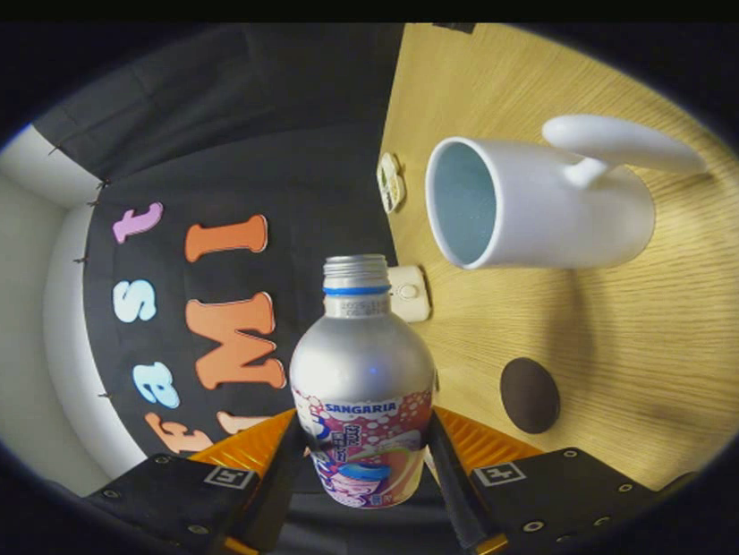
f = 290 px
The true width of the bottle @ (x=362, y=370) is 0.055 meters.
